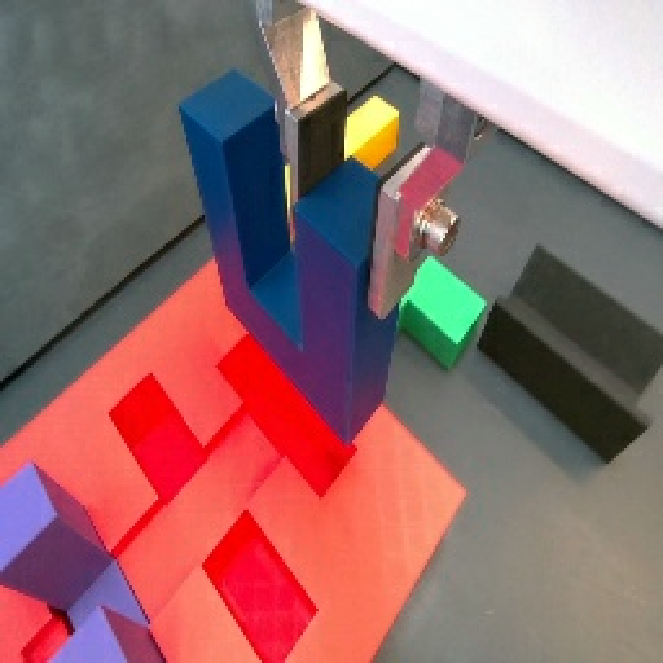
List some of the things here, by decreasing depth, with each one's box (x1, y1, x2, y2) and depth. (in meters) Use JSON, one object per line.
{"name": "yellow block", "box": [344, 96, 399, 168], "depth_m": 0.436}
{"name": "black L-shaped block", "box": [479, 246, 663, 461], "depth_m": 0.345}
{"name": "green block", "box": [399, 256, 487, 368], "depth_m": 0.337}
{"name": "red board", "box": [0, 264, 464, 663], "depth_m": 0.299}
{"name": "purple block", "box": [67, 562, 148, 629], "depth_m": 0.231}
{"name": "purple block", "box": [0, 464, 111, 611], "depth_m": 0.194}

